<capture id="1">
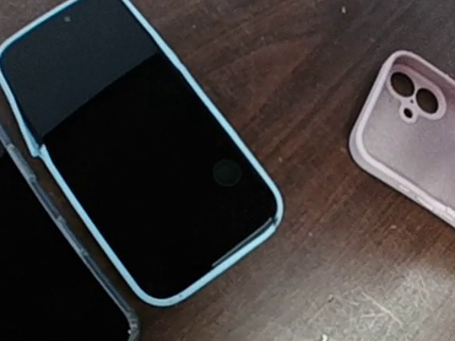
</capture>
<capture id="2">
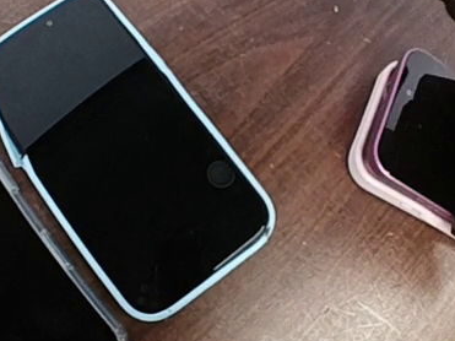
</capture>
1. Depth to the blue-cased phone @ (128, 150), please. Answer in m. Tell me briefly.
The camera is 0.170 m from the blue-cased phone @ (128, 150).
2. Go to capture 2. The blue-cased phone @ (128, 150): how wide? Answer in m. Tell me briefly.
Close to 0.076 m.
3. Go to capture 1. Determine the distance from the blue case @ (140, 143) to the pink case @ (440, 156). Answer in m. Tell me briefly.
Straight line: 0.158 m.
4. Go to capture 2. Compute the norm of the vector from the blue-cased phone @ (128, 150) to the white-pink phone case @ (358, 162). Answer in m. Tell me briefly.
About 0.104 m.
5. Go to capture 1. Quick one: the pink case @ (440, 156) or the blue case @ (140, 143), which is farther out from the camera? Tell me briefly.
The pink case is more distant.
